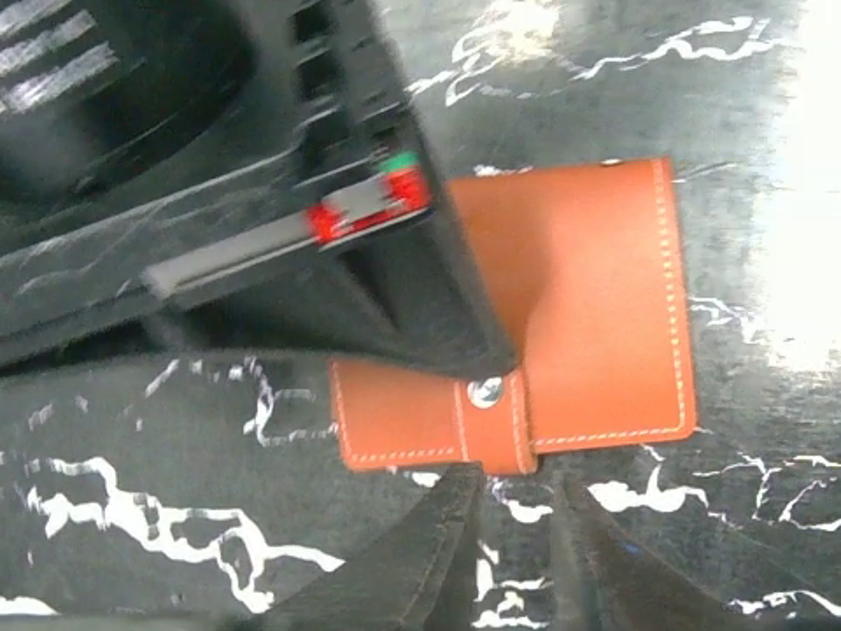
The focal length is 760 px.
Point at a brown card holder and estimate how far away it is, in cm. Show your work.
Position in the image: (572, 226)
Edge pixels: (495, 178), (520, 471)
Apparent size = sqrt((520 - 495)^2 + (471 - 178)^2) = 294 px
Actual size: about 8.3 cm
Depth = focal length * actual size / apparent size = 760 * 8.3 / 294 = 21.5 cm
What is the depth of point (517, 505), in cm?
23.1
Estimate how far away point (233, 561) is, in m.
0.25
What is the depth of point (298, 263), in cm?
13.1
